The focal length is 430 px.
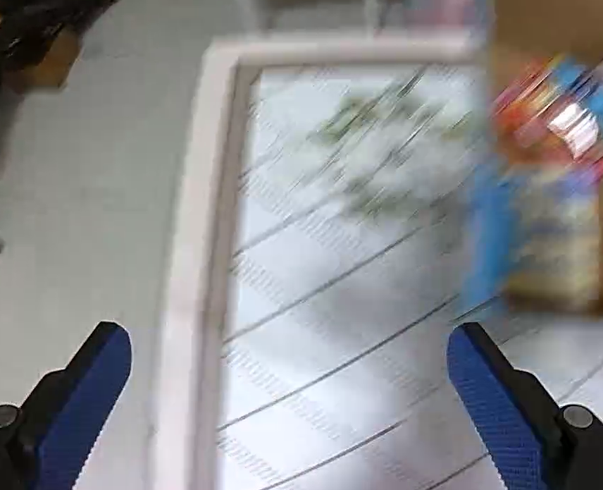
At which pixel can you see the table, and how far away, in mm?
(212, 218), 346 mm

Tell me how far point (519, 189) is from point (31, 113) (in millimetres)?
1675

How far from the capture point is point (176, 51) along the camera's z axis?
131.8 cm

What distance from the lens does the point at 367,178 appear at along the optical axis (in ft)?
1.100

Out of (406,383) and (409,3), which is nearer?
(406,383)

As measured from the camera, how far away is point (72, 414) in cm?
7.9

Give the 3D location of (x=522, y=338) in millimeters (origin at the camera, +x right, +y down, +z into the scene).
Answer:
(163, 72, 286)

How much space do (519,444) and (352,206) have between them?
0.267 meters

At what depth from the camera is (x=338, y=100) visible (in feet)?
1.173

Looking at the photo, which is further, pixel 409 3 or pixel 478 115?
pixel 409 3

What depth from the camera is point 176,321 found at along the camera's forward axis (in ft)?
1.078

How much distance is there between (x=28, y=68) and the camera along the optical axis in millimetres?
1274

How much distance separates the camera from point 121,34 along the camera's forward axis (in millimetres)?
1387

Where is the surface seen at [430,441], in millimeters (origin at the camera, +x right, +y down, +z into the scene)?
(93, 142, 279)

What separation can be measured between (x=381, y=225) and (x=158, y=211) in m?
0.970

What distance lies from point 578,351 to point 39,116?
1690mm

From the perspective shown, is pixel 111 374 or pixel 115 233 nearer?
pixel 111 374

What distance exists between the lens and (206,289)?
332 millimetres
